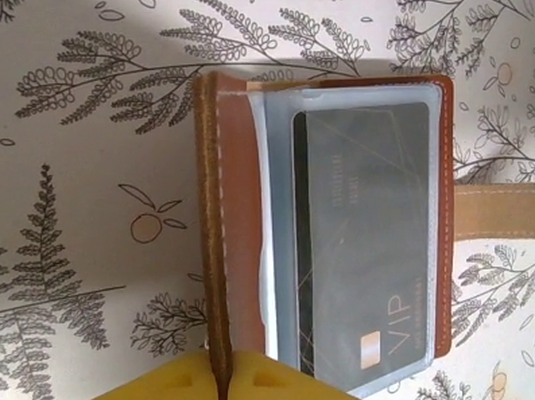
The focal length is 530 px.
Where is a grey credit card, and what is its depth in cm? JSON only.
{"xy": [361, 159], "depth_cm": 15.1}
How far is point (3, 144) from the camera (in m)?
0.12
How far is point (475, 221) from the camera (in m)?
0.20
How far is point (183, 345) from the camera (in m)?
0.15
